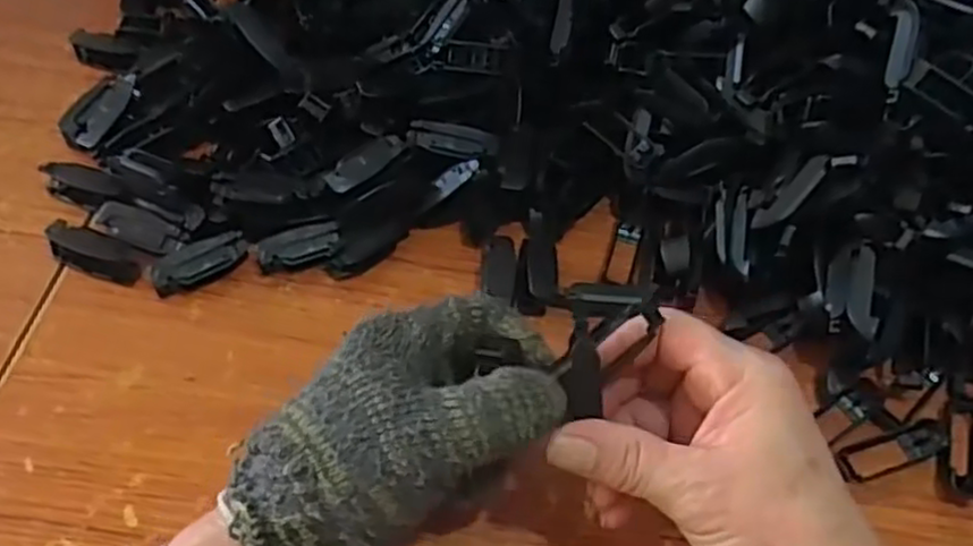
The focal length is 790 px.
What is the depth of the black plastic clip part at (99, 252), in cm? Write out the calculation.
Endpoints: (45, 233), (141, 271)
Real span ≈ 5.4 cm
Span in pixels = √((141 - 45)² + (271 - 233)²) = 103 px
Distance from the camera = focal length · real span / span in pixels = 790 · 5.4 / 103 = 41.4 cm
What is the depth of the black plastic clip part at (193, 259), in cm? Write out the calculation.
Endpoints: (150, 280), (249, 245)
Real span ≈ 5.4 cm
Span in pixels = √((249 - 150)² + (280 - 245)²) = 105 px
Distance from the camera = focal length · real span / span in pixels = 790 · 5.4 / 105 = 40.6 cm
